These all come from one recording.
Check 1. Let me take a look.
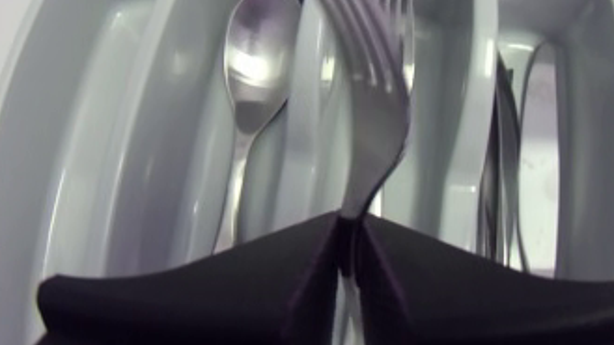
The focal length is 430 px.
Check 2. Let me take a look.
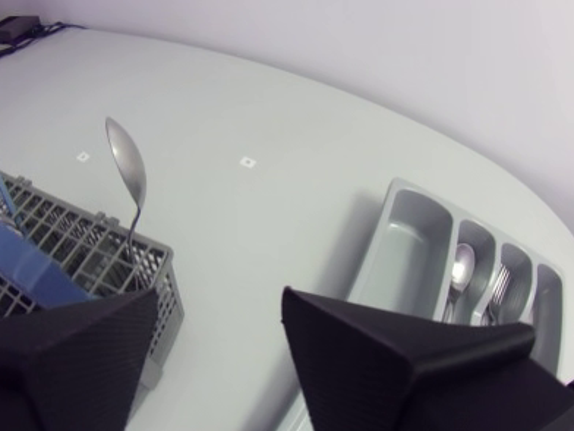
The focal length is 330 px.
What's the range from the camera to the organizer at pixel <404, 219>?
38.7cm.

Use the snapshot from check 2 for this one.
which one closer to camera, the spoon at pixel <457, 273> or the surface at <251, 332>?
The surface at <251, 332>.

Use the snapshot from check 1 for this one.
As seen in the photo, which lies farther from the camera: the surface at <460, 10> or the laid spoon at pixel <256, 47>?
The laid spoon at pixel <256, 47>.

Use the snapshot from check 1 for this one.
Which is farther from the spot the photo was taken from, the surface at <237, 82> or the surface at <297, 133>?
The surface at <237, 82>.

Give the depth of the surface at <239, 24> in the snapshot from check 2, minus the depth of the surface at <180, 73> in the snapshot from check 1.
39.9cm.

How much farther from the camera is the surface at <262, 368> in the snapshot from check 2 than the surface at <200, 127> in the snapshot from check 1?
7.7cm.

